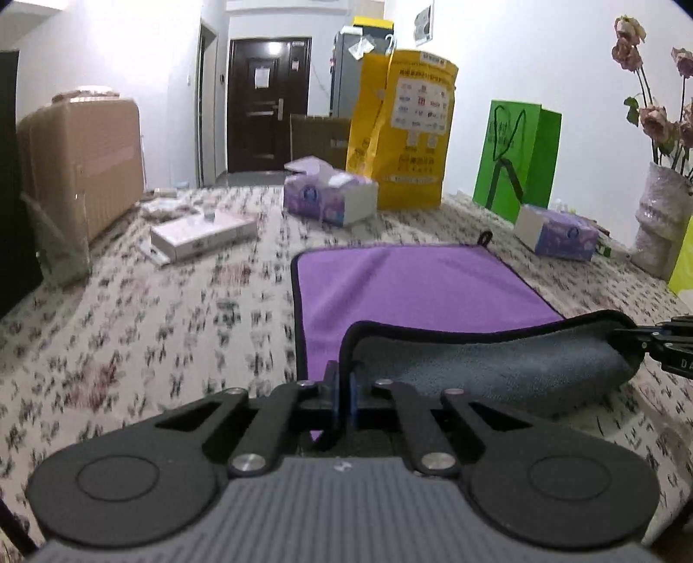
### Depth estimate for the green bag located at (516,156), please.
58.4 cm

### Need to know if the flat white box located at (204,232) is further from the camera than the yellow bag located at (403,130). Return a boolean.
false

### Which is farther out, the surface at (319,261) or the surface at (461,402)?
the surface at (319,261)

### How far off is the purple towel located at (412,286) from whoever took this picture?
33.8 cm

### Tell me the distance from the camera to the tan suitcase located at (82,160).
32.3 cm

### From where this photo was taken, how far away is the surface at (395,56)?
45.1 cm

